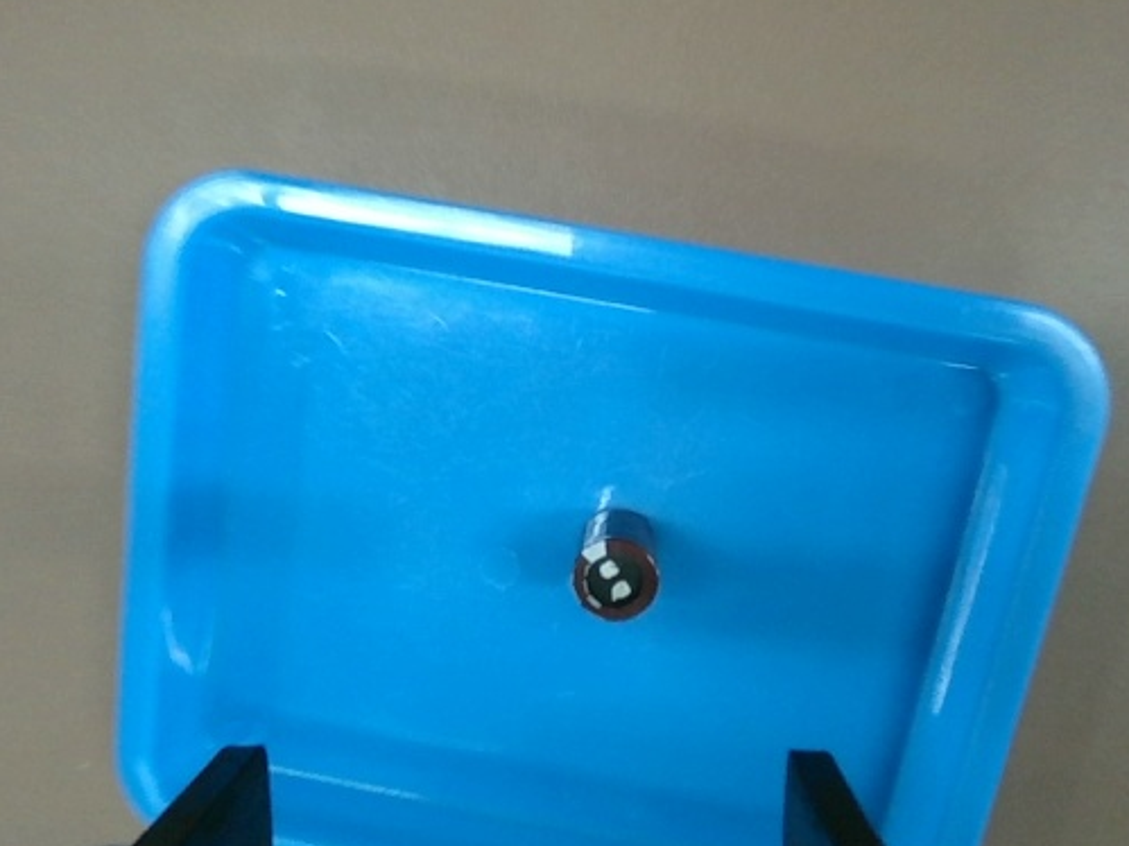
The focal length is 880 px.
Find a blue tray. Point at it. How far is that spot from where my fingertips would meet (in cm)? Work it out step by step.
Where the fingertips would meet: pixel (526, 800), depth ≈ 16.4 cm
Blue tray: pixel (397, 392), depth ≈ 33.5 cm
Forward = object depth − fingertip depth = 33.5 − 16.4 = 17.1 cm
Right of the fingertips ≈ -6.0 cm
Down from the fingertips ≈ -9.1 cm
Total distance = √(forward² + right² + down²) = √(17.1² + (-6.0)² + (-9.1)²) = 20.3 cm
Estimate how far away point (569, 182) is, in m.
0.32
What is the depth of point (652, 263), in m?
0.29
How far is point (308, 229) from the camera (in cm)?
30.6
